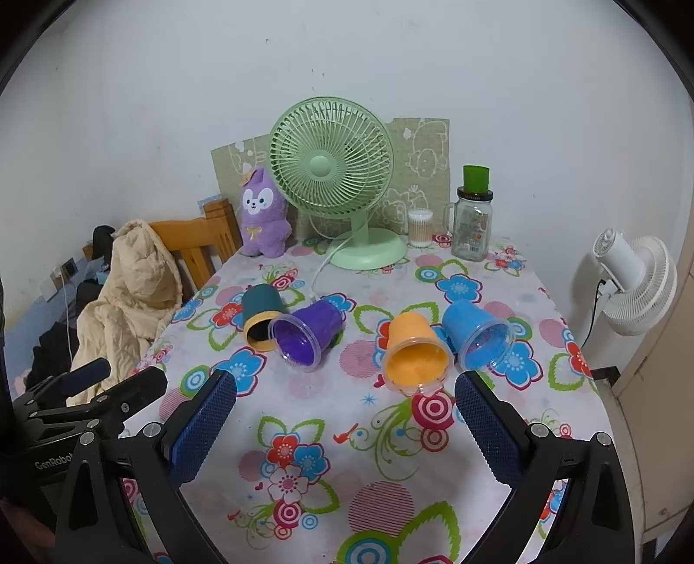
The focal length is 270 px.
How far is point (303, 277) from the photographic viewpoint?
522 mm

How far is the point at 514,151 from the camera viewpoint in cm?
46.4

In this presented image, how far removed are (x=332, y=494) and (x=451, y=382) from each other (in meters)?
0.182

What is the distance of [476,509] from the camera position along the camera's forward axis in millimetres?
161

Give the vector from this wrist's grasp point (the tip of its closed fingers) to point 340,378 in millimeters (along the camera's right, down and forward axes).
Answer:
(-7, 63, 187)

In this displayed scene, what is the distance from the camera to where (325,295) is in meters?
0.464

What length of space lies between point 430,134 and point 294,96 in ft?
1.056

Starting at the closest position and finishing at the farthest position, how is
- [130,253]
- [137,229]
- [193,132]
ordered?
[193,132], [130,253], [137,229]

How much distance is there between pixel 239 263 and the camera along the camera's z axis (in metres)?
0.616

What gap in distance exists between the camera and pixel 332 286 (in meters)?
0.486

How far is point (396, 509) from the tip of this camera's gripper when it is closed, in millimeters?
167

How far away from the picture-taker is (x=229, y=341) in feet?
1.294

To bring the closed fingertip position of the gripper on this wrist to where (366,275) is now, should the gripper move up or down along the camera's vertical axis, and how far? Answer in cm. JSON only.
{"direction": "up", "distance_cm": 7.6}

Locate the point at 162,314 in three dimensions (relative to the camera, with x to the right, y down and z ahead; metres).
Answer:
(-0.570, 0.055, 0.692)

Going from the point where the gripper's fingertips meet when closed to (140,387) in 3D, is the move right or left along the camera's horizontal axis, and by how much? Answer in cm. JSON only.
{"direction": "left", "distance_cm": 11.2}

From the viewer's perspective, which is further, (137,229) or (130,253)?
(137,229)

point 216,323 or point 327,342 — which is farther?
point 216,323

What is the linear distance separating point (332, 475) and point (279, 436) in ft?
0.246

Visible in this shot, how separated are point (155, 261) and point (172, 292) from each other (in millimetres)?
131

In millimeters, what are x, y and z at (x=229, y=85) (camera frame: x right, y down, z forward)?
(-291, -531, 467)

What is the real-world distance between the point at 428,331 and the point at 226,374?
0.221 meters

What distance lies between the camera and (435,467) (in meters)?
0.207

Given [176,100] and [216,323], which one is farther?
[176,100]

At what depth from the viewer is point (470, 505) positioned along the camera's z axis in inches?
6.54

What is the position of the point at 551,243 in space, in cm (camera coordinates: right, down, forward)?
(57.0, -14.7, 56.4)

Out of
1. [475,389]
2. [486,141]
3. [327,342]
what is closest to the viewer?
[475,389]

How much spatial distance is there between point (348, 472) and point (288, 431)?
0.082 meters
